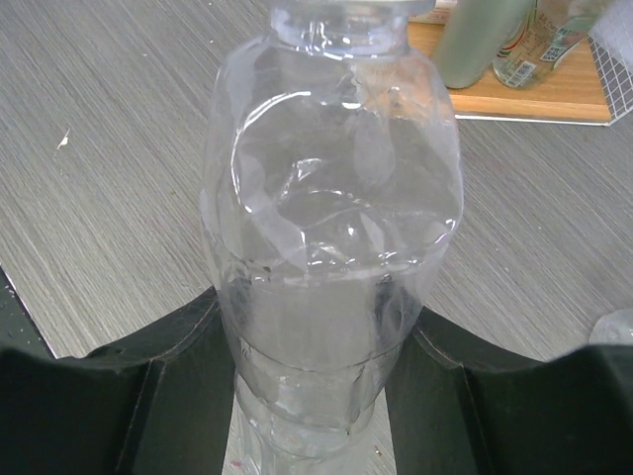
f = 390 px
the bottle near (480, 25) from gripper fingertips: 33.1 centimetres.
